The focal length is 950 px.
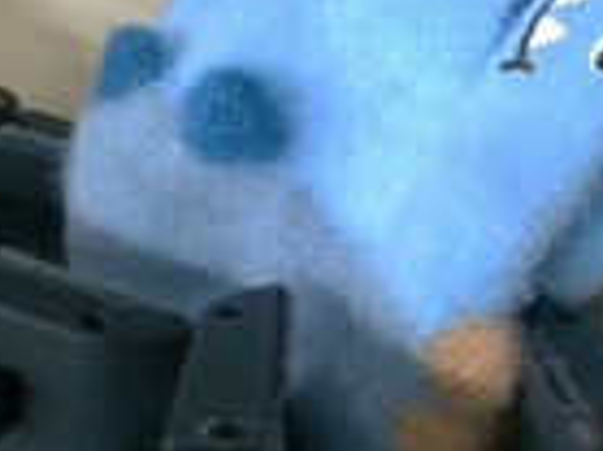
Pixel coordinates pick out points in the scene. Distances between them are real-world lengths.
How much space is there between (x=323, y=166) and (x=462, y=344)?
37mm

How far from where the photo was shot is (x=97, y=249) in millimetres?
130

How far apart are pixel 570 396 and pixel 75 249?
7.8cm

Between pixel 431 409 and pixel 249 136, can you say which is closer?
pixel 431 409

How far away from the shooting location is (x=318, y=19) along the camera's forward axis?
12.9 centimetres

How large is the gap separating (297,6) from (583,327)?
64 millimetres

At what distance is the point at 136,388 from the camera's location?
0.335ft

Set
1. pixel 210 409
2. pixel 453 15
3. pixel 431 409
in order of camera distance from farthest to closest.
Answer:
pixel 453 15 > pixel 431 409 > pixel 210 409

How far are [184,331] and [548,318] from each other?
1.54 inches

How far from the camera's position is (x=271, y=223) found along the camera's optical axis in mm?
123

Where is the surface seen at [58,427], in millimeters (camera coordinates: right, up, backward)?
(-27, -23, -105)

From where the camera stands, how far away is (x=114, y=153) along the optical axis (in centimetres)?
12.8

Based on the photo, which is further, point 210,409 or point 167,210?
point 167,210

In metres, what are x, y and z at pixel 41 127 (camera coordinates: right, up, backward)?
(-0.039, 0.014, -0.142)

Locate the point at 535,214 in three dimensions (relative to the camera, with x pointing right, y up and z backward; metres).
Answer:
(0.025, 0.001, -0.102)

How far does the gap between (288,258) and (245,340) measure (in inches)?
1.40

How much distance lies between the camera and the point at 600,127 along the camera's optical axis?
10.2 cm

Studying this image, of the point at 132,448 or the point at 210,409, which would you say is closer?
the point at 210,409

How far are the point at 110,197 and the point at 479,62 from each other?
0.168 ft

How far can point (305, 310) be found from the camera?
0.12 metres

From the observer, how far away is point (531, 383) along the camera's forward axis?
83 mm

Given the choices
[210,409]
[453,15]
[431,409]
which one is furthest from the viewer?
[453,15]

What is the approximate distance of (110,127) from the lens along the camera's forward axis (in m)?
0.13
